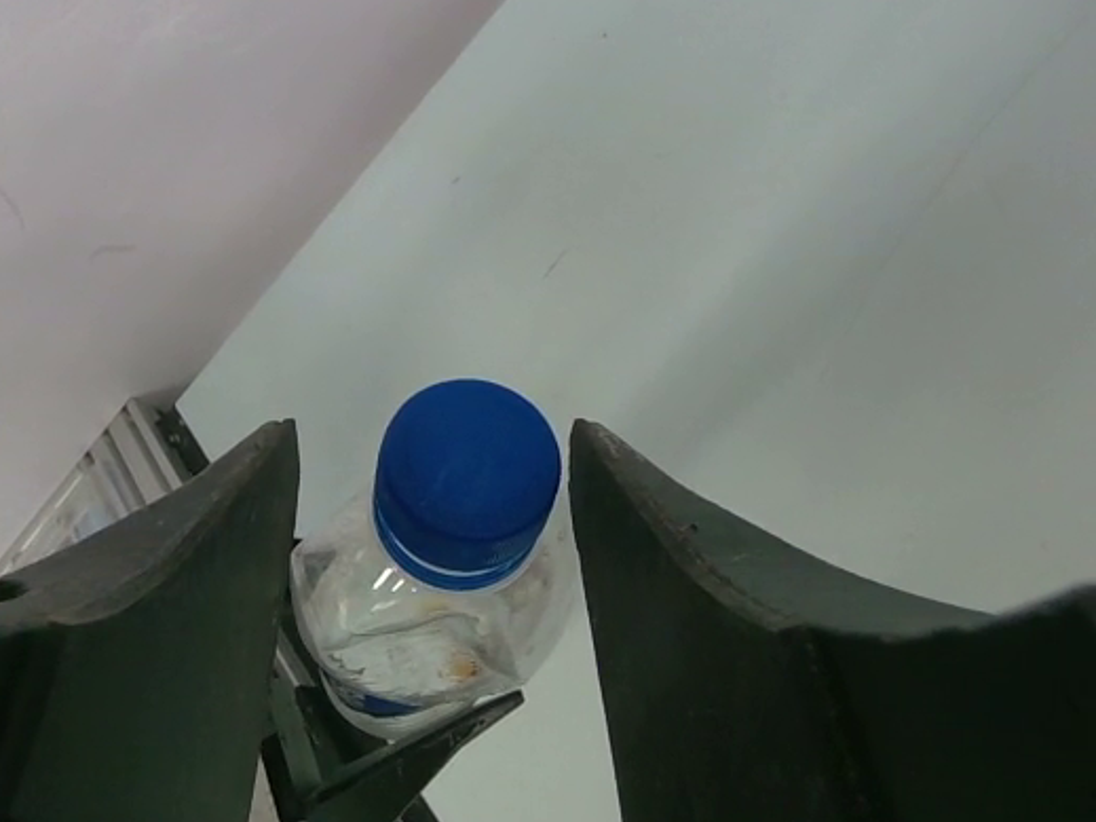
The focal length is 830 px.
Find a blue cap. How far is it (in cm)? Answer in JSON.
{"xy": [467, 461], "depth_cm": 13.7}
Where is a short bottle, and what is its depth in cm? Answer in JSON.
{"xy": [440, 525], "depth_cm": 13.5}
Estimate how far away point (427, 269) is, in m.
0.681
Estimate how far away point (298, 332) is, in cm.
73.7
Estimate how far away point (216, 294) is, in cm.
83.0
